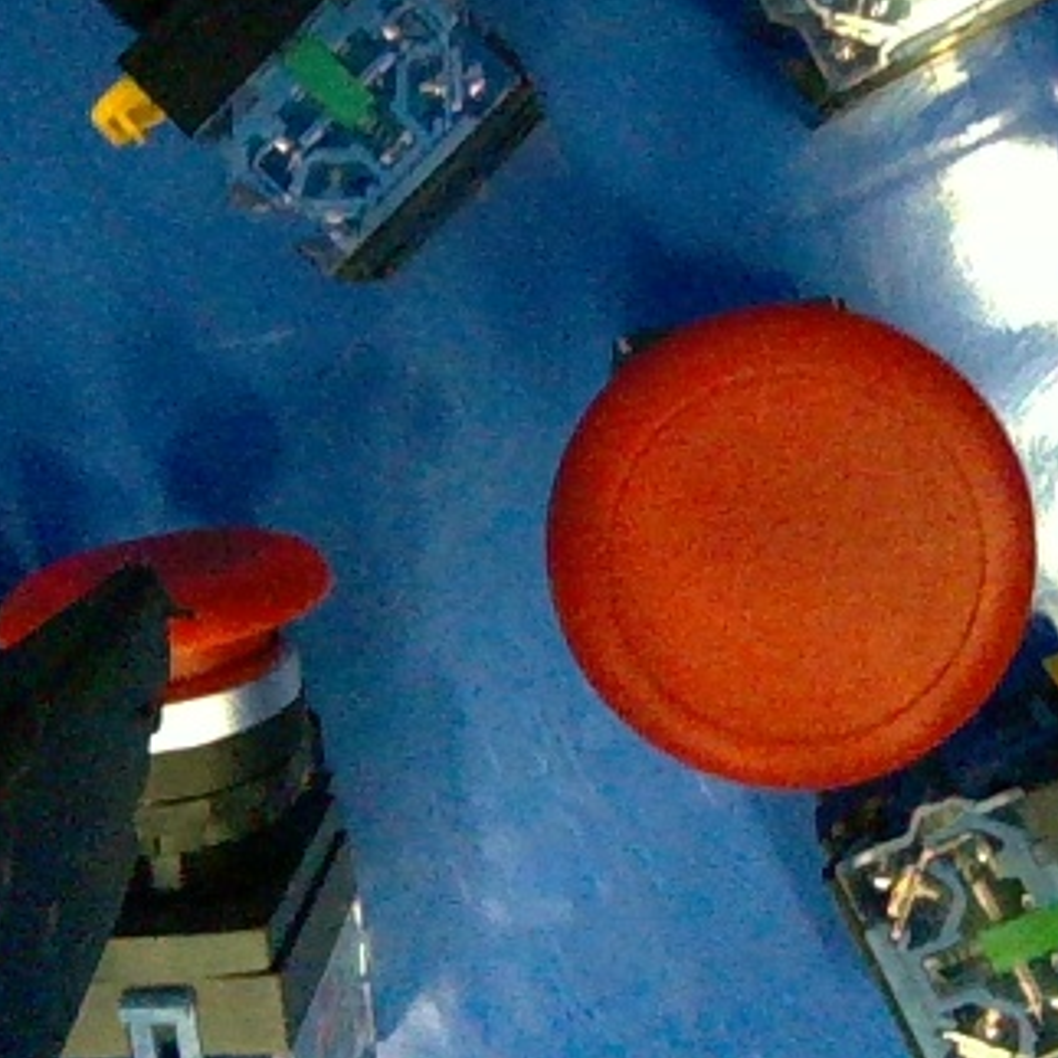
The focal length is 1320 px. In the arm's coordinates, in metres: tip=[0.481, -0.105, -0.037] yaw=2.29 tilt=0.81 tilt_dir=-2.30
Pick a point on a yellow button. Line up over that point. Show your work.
Yellow button: pixel (122, 113)
Spot straight below the gripper: (695, 619)
Error right in the picture ~ -0.067 m
Error up in the picture ~ 0.060 m
Picture right, in the arm's axes = (cos(yaw), sin(yaw)) = (cos(2.29), sin(2.29)) = (-0.659, 0.752)
Picture up, in the arm's axes = (-sin(yaw), cos(yaw)) = (-0.752, -0.659)
Move = error right * picture right + error up * picture up = -0.067 * (-0.659, 0.752) + 0.060 * (-0.752, -0.659) = (-0.001, -0.090) m
Target = tip + move = (0.481, -0.105) + (-0.001, -0.090) = (0.480, -0.195) m
Length of the move = sqrt((-0.001)**2 + (-0.090)**2) = 0.090 m
Already lined up (within 0.02 m)? 0.090 >= 0.02, so no
